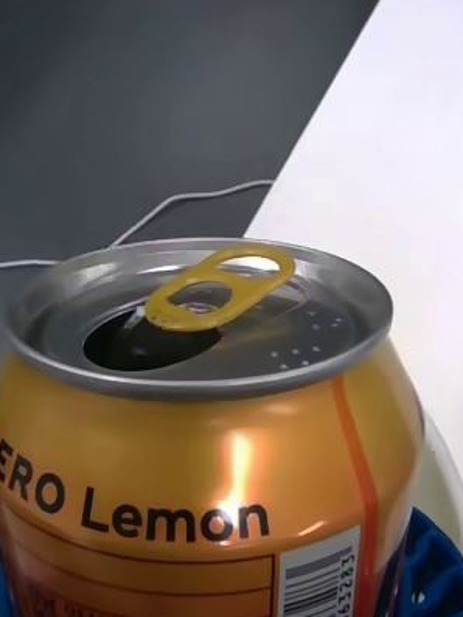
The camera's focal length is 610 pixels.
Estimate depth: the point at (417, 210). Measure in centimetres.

53 centimetres.

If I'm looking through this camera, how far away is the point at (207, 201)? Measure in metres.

1.35 metres.

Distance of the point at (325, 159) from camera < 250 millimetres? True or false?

False.

